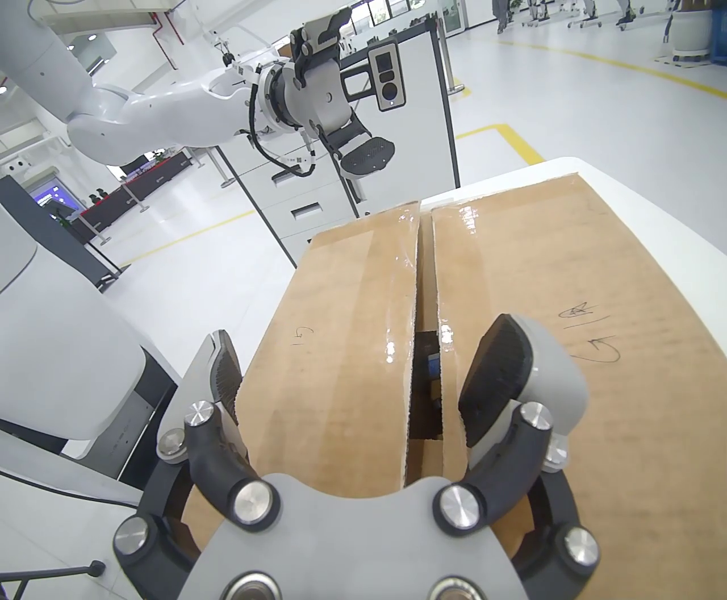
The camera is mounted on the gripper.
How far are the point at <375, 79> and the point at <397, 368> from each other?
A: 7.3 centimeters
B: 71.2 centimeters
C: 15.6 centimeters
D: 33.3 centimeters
D
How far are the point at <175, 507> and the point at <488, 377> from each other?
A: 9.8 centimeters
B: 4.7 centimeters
A
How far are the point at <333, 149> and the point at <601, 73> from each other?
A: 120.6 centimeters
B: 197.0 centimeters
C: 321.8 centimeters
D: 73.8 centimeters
C
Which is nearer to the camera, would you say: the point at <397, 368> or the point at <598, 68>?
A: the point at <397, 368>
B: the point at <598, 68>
A
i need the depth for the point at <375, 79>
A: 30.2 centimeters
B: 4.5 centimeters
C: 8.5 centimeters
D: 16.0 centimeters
A
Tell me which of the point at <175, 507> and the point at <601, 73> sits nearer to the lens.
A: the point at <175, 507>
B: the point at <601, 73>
A
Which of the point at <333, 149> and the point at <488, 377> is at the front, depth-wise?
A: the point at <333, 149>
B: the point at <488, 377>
B
